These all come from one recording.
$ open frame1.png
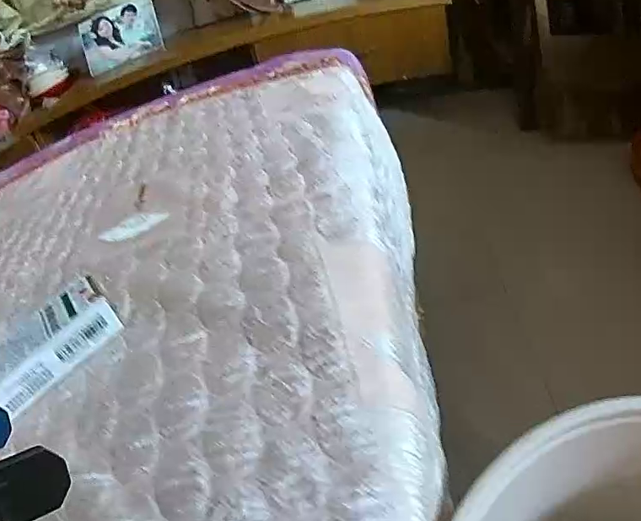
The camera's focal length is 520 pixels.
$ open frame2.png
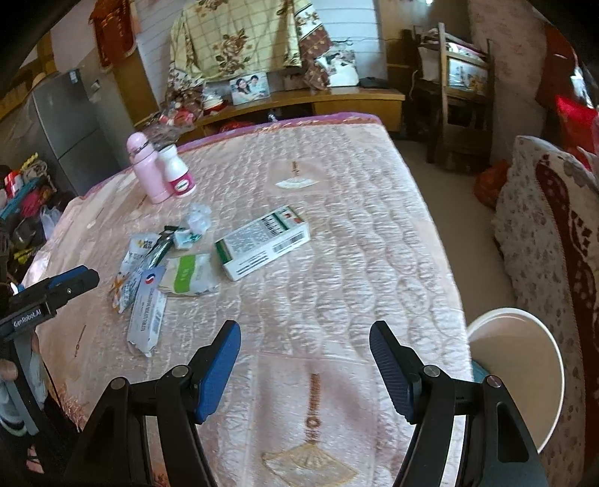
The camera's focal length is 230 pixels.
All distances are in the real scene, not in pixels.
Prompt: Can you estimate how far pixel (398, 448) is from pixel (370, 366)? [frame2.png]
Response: Roughly 3.0 in.

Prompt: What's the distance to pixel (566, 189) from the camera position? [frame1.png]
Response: Roughly 43.4 in.

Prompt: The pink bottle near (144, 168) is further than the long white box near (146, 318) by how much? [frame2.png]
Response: Roughly 5.5 in.

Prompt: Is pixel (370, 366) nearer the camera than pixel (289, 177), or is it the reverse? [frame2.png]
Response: Pixel (370, 366).

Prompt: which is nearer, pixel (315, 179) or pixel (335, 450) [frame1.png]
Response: Pixel (335, 450).

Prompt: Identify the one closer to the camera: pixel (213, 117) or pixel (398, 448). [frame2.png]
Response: Pixel (398, 448).

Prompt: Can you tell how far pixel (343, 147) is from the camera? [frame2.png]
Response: Roughly 16.9 in.

